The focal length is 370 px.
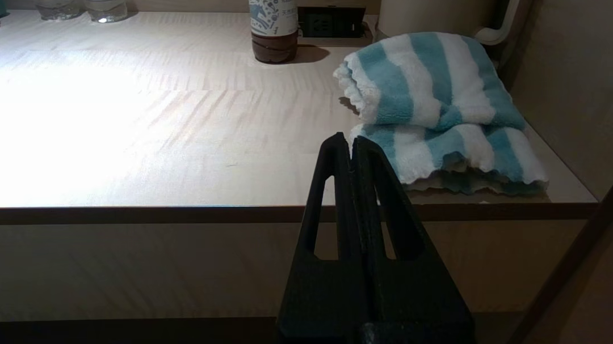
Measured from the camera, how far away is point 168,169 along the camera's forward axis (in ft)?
1.089

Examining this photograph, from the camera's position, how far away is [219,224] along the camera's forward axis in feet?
0.998

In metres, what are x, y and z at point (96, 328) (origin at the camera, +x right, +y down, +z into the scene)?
(-0.223, 0.166, 0.400)

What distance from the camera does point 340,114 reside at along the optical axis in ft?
1.328

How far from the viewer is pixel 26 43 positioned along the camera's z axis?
1.875 ft

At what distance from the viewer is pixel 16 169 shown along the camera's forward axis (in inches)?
13.12

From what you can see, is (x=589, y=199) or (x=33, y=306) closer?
(x=589, y=199)

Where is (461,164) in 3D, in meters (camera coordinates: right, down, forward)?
(0.127, -0.006, 0.295)

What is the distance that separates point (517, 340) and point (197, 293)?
375 mm

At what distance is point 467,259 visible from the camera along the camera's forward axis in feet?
1.104

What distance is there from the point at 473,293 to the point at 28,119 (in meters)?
0.502

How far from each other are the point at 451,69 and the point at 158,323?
404 millimetres

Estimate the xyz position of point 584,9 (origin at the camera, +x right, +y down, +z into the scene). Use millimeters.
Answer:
(243, -142, 303)

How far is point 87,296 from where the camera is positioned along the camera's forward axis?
14.48 inches

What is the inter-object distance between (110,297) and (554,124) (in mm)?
472

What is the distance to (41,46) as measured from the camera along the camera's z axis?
559mm

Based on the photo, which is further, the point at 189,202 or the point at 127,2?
the point at 127,2

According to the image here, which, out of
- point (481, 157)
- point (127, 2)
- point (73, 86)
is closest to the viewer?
point (481, 157)

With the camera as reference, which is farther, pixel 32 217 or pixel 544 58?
pixel 544 58

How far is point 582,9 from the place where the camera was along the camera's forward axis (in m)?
0.307

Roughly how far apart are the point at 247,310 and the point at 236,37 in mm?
419

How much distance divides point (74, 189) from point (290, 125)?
0.201 m

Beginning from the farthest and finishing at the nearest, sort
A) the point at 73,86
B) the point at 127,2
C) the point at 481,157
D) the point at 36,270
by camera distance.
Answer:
the point at 127,2, the point at 73,86, the point at 36,270, the point at 481,157
